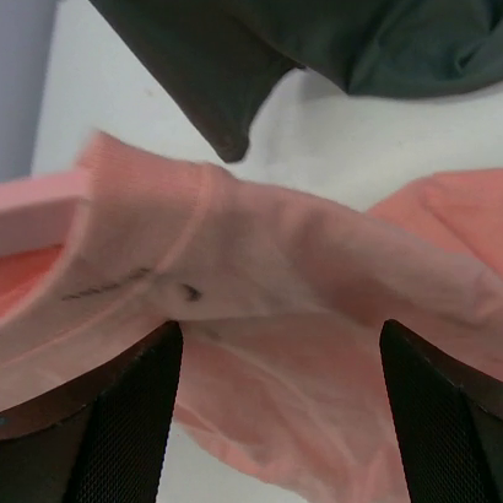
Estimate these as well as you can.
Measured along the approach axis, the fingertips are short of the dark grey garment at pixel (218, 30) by two hundred sixty-two millimetres.
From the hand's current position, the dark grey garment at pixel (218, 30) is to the left.
